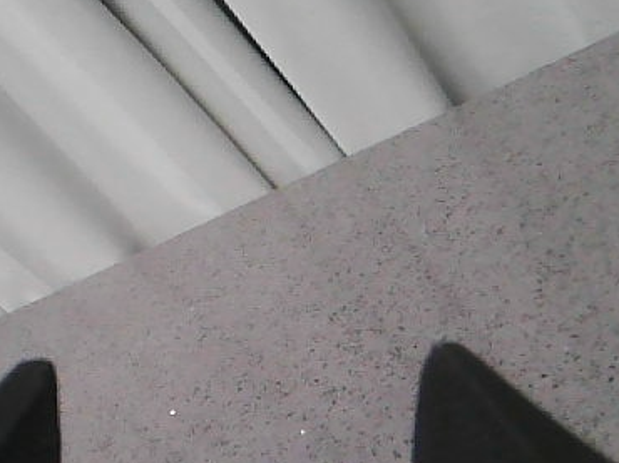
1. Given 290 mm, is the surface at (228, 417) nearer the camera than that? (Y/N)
N.
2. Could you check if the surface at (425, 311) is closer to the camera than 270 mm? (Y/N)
N.
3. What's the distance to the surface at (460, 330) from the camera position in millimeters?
455 mm.
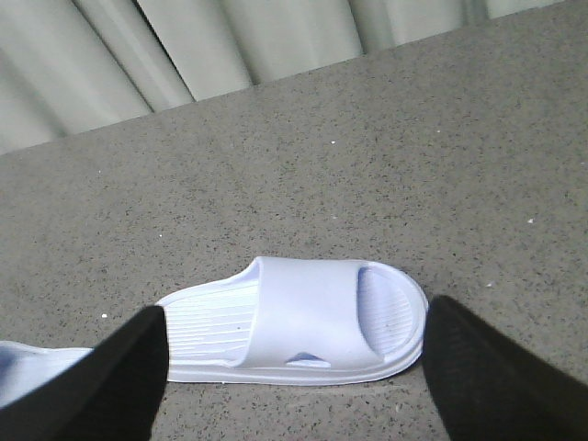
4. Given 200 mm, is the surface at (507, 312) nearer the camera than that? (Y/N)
N.
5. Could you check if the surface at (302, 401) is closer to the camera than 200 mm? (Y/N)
N.
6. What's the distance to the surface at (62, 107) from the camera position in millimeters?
736 mm.
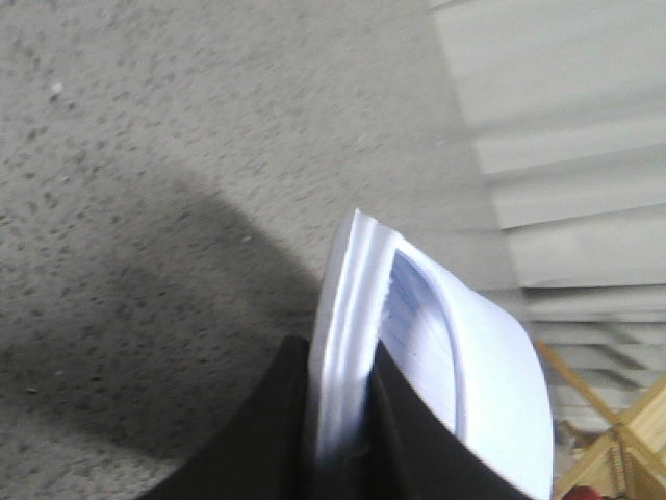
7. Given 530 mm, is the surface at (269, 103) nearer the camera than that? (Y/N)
Y.
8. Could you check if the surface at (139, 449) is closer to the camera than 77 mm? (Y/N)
N.
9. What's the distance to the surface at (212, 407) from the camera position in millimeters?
204 mm.
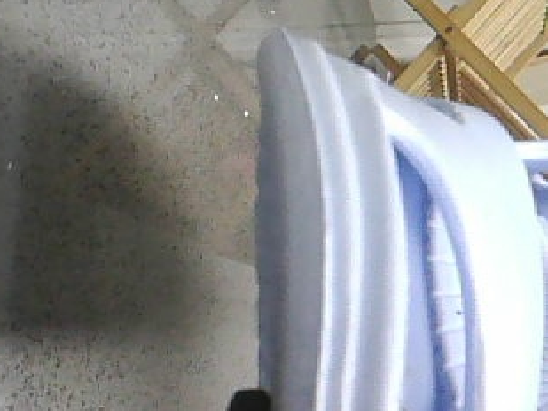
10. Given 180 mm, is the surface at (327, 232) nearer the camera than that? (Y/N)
Y.
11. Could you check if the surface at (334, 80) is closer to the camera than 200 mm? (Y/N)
Y.
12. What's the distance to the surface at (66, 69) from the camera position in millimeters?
349 mm.
